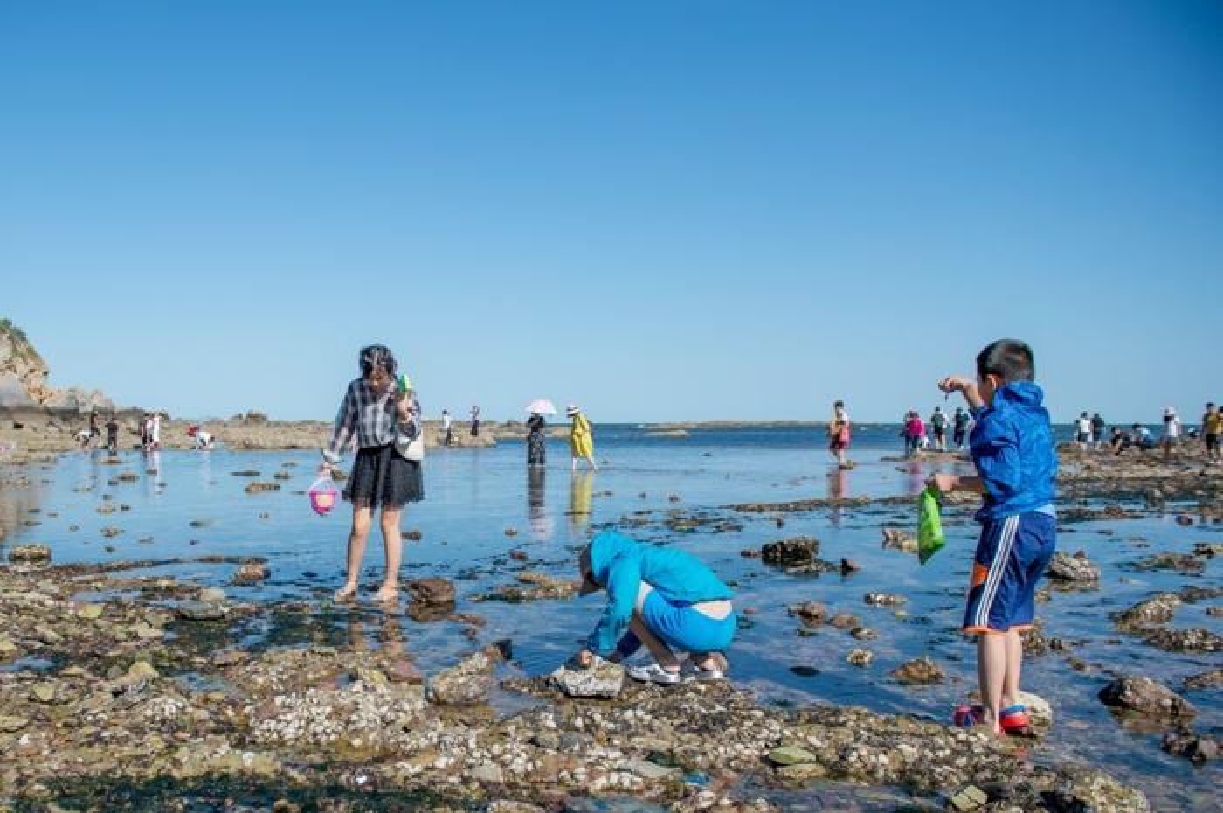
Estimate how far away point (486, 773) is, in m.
4.801
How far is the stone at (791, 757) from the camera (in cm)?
505.5
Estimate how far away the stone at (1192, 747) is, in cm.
523.4
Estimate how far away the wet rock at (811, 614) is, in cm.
882.8
